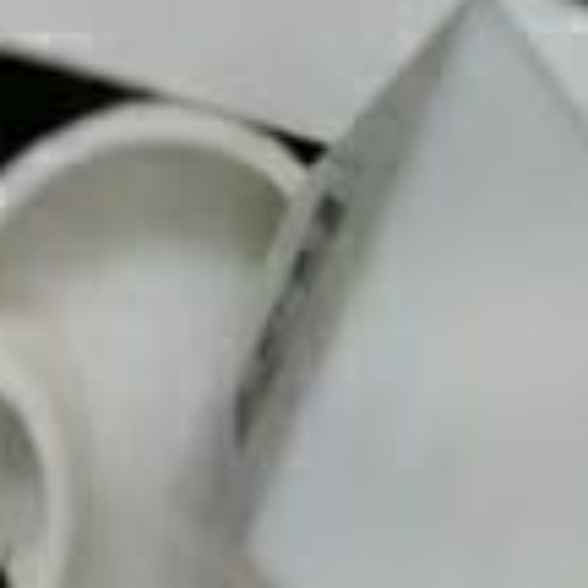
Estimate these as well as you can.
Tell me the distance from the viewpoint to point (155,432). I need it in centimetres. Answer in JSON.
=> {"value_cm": 16.2}
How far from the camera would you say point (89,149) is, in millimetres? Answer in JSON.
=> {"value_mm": 136}
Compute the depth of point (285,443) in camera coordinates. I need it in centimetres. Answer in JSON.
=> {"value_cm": 8.0}
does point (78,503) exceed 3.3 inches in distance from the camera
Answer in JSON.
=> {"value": true}
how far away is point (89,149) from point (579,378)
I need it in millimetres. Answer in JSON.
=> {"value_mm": 83}
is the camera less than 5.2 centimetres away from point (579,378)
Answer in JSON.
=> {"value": false}
